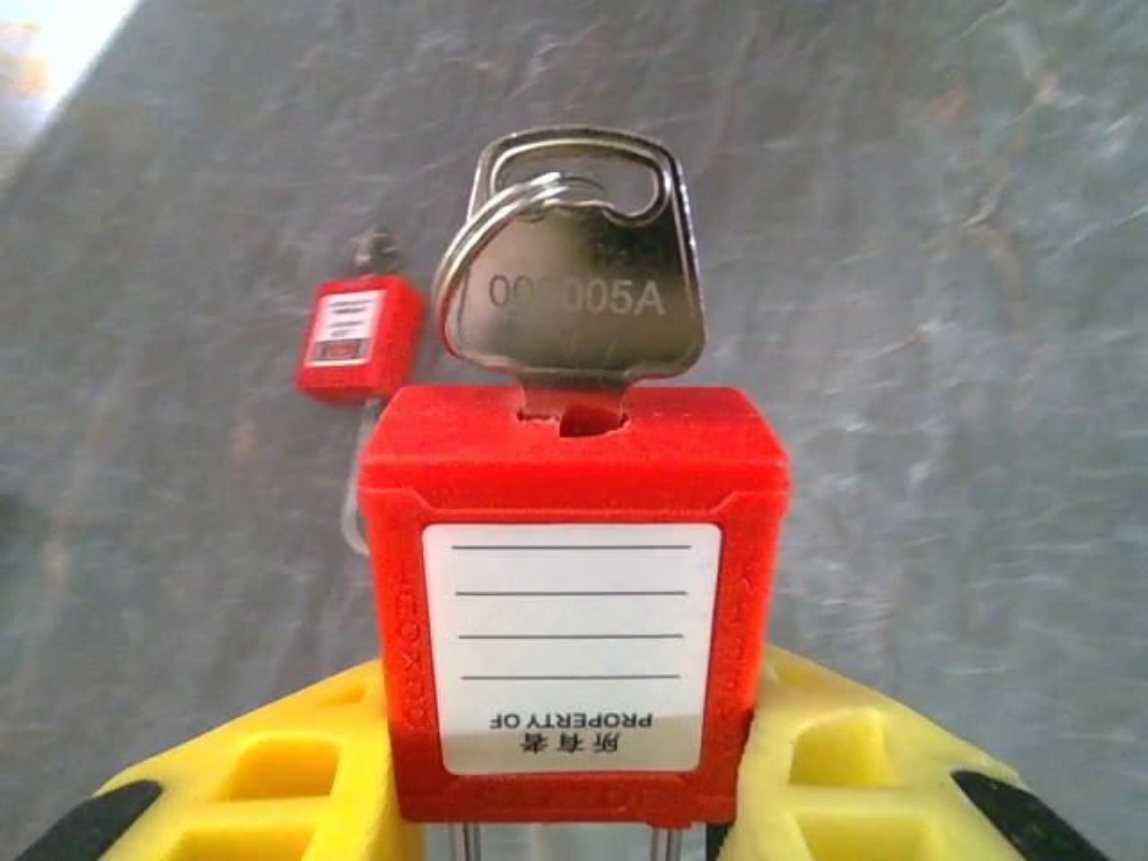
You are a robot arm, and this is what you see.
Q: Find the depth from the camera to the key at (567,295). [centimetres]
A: About 6.2 centimetres
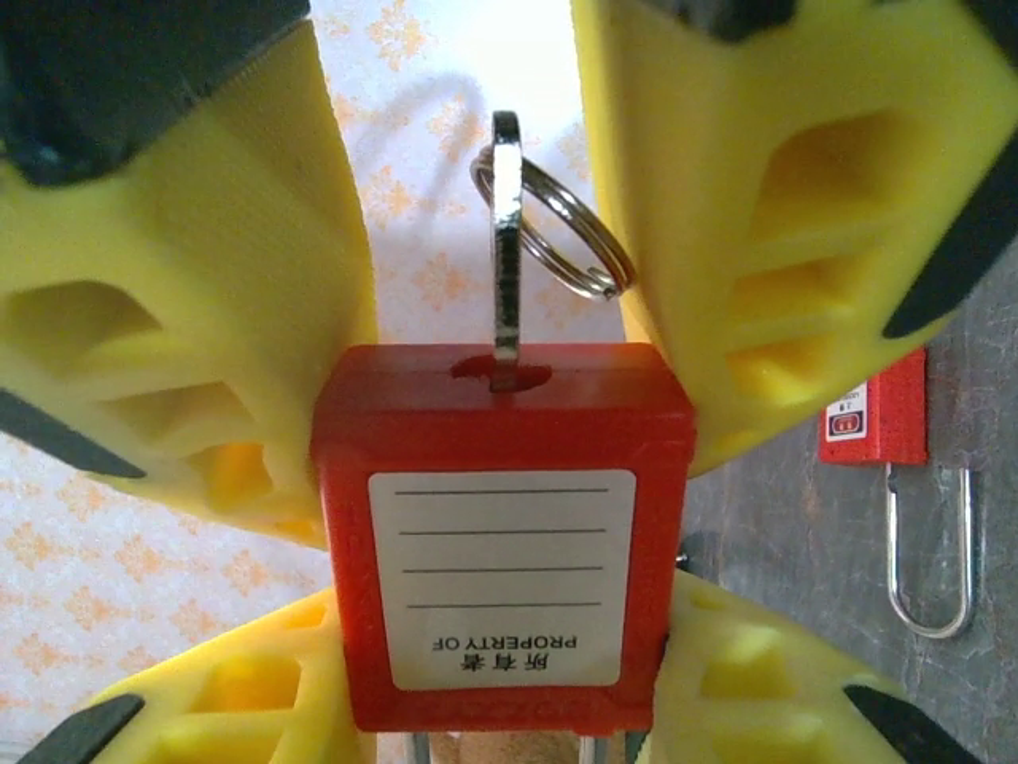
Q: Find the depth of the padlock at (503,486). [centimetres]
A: About 6.2 centimetres
